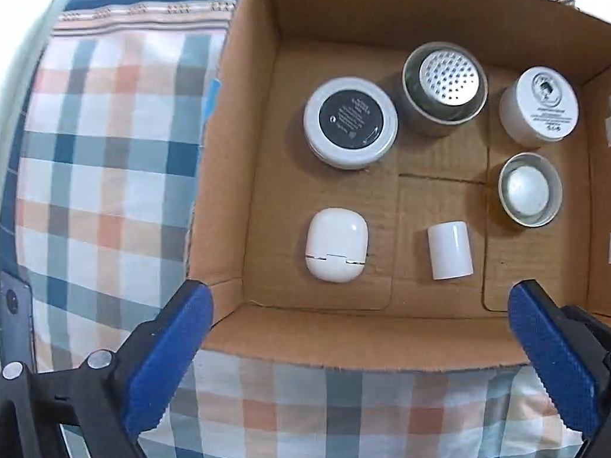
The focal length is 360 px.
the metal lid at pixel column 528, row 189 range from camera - 28.1 cm
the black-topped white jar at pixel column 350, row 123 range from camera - 27.4 cm
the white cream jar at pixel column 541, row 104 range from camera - 27.9 cm
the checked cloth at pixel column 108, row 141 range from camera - 28.4 cm
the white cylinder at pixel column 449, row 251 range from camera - 26.6 cm
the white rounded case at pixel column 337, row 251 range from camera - 26.0 cm
